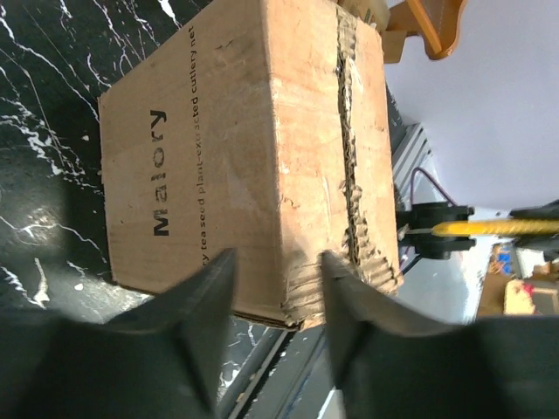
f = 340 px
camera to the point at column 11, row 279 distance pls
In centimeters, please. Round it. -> 25 cm.
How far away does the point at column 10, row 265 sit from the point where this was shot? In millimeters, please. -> 250 mm.
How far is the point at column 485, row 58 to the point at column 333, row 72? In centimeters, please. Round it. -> 60 cm.
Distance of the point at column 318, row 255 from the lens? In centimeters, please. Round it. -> 16 cm.
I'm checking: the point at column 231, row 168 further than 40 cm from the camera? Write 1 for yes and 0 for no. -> 0
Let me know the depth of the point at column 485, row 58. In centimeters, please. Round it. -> 62 cm.
